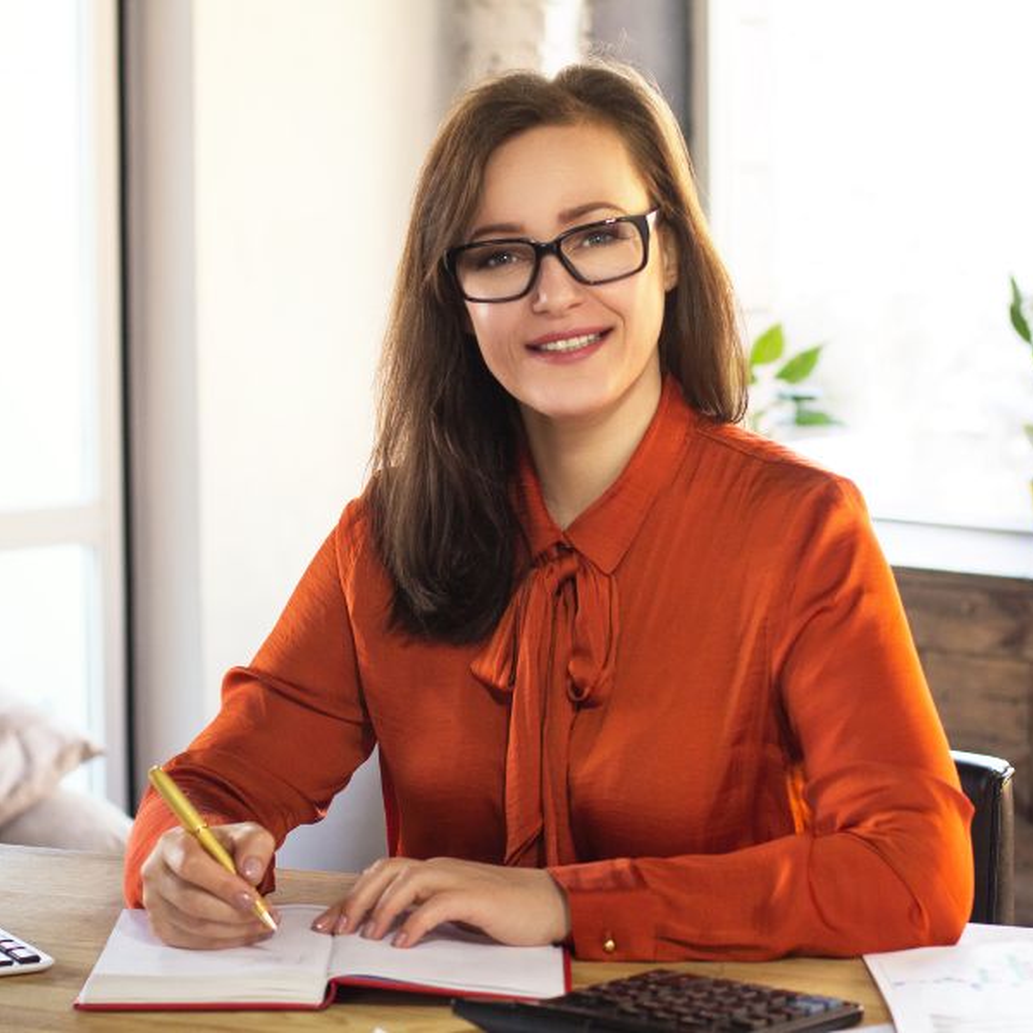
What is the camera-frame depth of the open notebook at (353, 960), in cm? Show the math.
Opposite edges: (95, 963), (566, 954)
Physical size parallel to the image plane: about 35.9 cm
Size in the image = sqrt((566 - 95)^2 + (963 - 954)^2) = 471 px
Focal length: about 1950 px
Distance = focal length * physical size / size in the image = 1950 * 35.9 / 471 = 148.6 cm
